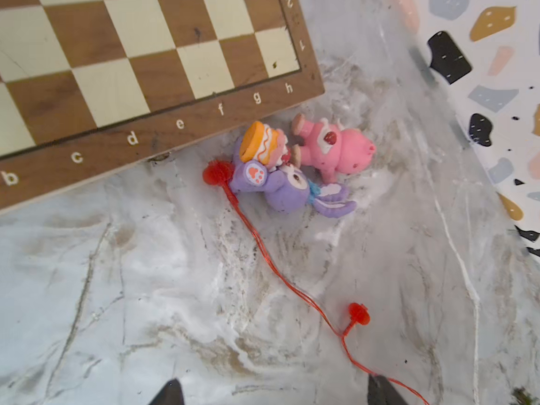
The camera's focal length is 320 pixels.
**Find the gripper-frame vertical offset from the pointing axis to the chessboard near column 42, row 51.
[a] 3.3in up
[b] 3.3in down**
[a]

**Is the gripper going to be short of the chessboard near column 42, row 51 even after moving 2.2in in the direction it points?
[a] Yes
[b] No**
[a]

